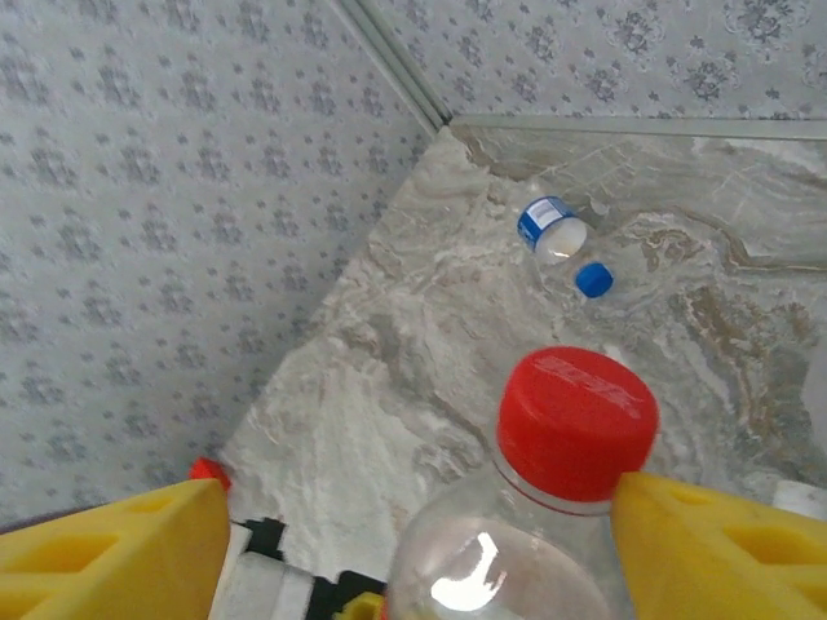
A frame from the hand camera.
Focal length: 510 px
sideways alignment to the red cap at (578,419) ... right: 27 millimetres
